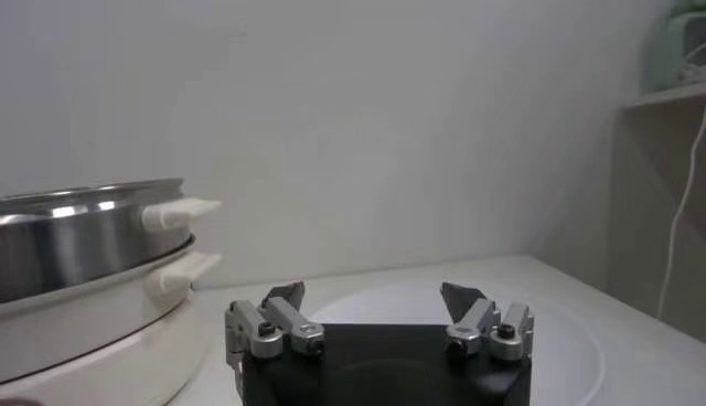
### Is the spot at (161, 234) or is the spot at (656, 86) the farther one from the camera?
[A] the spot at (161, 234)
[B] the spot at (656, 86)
B

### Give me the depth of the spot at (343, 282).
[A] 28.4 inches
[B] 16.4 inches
A

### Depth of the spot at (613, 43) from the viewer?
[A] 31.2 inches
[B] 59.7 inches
A

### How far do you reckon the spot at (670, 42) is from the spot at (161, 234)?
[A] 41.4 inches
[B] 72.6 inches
A

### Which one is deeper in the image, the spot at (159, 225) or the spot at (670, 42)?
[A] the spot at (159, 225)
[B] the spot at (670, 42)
B

